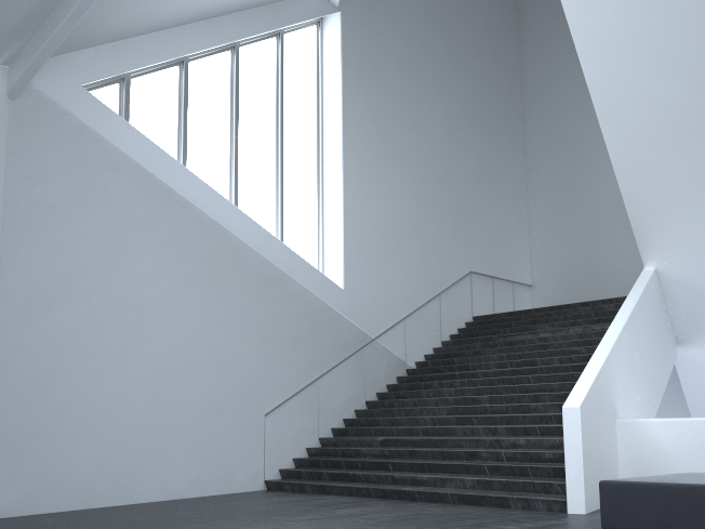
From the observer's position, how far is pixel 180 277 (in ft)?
51.0

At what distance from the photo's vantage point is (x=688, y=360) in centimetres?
1848

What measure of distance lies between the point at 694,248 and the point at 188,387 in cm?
858

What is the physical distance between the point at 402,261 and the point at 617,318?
7.15m

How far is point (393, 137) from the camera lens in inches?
832

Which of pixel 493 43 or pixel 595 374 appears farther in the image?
pixel 493 43

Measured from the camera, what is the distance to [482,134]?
80.8ft

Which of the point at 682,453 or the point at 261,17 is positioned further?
the point at 261,17

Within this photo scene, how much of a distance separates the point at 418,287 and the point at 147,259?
7.86 metres

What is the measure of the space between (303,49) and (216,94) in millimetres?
2992

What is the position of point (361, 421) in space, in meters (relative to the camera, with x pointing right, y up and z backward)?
(0.18, -2.96, -18.18)

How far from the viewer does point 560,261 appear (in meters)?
25.3

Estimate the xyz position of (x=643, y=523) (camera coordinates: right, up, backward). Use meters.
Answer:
(2.52, -2.23, -8.21)

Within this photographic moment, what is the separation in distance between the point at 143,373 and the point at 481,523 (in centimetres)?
630

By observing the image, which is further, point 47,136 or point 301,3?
point 301,3

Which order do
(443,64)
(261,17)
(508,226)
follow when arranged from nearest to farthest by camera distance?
(261,17)
(443,64)
(508,226)

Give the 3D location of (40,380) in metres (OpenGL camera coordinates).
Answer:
(-4.23, -1.57, -13.29)

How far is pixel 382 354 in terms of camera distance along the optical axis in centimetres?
1992

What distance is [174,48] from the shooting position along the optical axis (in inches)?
629

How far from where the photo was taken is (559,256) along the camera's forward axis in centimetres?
2534

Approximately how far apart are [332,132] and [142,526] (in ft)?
34.3

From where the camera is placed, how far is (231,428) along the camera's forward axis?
16.1 metres

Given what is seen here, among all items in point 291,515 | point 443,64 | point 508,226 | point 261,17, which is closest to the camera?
point 291,515
